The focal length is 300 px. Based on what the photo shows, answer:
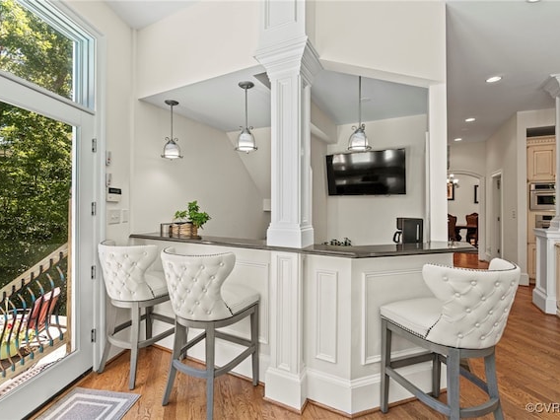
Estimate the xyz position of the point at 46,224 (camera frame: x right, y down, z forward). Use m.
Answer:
(-1.64, 0.10, 2.10)

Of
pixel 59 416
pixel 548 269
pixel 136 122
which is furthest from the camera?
pixel 548 269

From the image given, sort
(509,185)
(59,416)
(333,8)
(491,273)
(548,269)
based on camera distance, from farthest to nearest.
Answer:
(509,185), (548,269), (333,8), (59,416), (491,273)

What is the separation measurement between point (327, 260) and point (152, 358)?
1847 millimetres

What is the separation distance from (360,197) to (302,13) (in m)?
3.36

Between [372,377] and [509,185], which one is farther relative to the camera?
[509,185]

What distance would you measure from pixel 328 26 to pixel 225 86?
105cm

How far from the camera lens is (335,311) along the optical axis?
203 centimetres

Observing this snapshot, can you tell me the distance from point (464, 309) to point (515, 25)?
2911 mm

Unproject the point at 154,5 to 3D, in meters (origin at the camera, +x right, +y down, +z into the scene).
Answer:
(-1.11, -1.80, 2.65)

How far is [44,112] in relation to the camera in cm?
203

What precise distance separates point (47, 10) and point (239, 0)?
4.53 feet

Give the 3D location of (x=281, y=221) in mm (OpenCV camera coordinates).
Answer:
(10, 81, 2183)

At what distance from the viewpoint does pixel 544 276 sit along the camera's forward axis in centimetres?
403

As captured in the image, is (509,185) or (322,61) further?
(509,185)

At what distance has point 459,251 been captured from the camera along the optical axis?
2182 mm

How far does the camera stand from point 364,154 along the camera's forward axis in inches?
184

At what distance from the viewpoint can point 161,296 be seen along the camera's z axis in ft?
7.90

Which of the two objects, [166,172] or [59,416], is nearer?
[59,416]

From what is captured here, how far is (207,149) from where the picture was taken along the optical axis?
160 inches

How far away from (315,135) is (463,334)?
336cm

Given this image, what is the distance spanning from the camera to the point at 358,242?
5.06 metres

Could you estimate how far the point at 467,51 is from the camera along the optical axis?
3.33 metres
